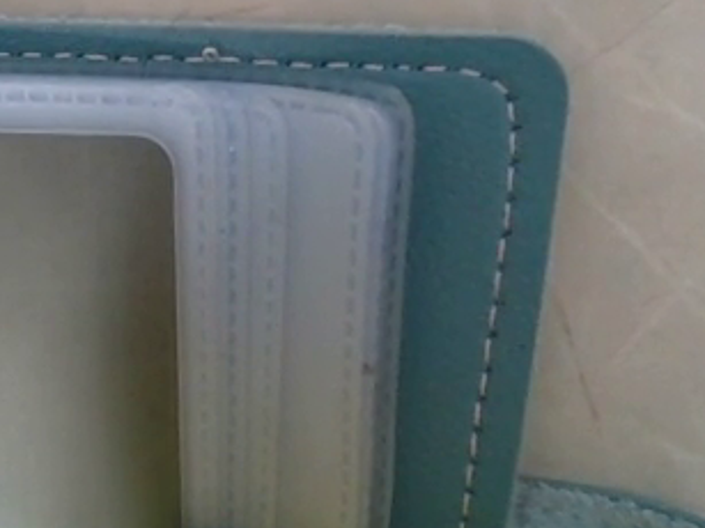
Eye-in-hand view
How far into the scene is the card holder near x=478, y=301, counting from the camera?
8.0 centimetres

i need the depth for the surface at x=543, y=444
8.8 centimetres

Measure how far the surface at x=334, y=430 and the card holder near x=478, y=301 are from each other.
1.7 centimetres

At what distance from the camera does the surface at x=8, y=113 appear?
7.2 centimetres

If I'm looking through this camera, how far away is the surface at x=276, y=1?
7.6 centimetres

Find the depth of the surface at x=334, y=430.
8.1 centimetres

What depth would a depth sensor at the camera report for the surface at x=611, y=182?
7.9 centimetres

